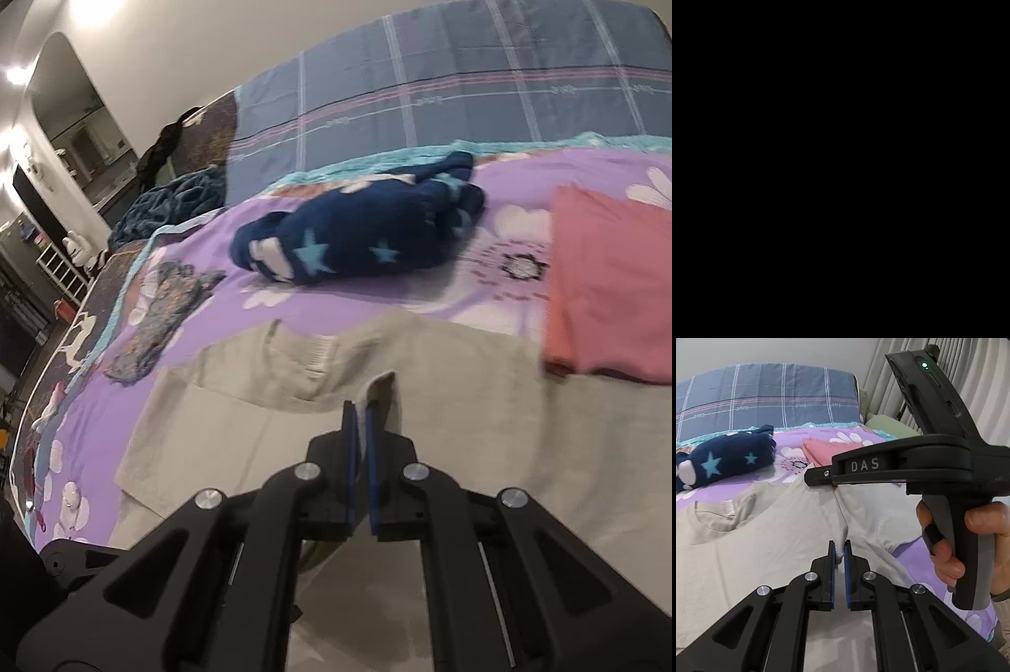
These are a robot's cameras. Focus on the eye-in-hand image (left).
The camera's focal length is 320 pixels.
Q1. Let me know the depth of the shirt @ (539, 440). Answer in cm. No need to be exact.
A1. 16 centimeters.

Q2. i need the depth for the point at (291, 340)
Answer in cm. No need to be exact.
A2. 33 centimeters.

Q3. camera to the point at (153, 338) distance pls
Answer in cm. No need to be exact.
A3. 49 centimeters.

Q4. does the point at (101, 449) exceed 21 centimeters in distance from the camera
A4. Yes.

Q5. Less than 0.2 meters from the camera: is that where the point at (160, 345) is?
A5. No.

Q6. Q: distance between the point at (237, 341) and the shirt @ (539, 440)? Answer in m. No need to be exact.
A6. 0.33 meters.

